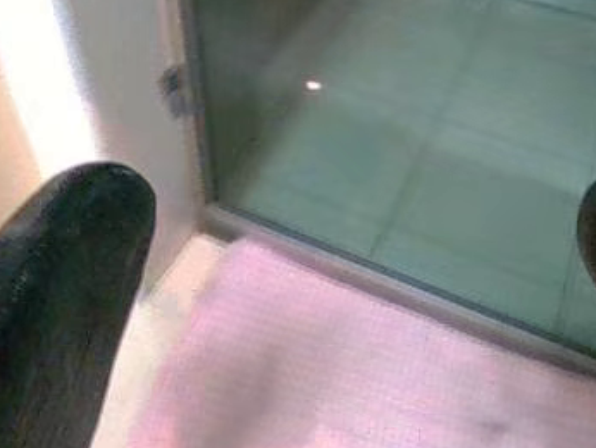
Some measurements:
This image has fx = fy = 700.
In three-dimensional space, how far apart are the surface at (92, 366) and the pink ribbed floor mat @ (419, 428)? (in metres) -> 0.752
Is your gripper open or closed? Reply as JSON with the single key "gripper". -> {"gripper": "open"}
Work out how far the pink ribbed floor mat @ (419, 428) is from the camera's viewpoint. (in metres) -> 0.789
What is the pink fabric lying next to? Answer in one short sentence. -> The pink fabric is next to the framed glass panel.
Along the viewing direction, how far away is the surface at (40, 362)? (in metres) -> 0.067
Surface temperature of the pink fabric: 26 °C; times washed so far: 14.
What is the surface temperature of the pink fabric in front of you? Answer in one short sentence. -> The pink fabric's surface temperature is 26 °C.
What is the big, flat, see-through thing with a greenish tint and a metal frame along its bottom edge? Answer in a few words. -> A glass panel
